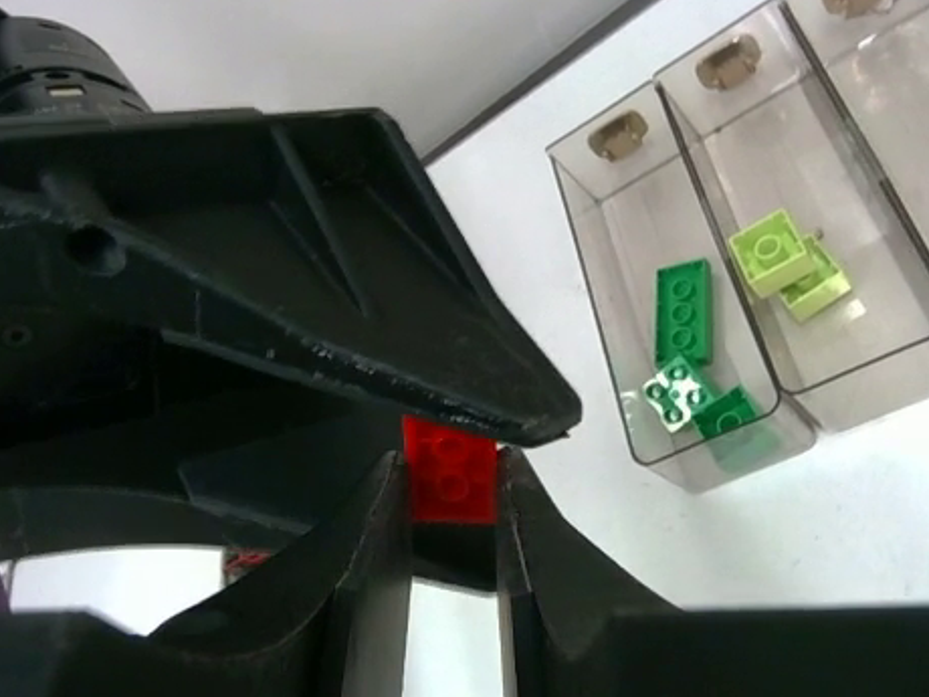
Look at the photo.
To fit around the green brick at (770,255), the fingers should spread 1.3 in.
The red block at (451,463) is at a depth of 5.4 in.
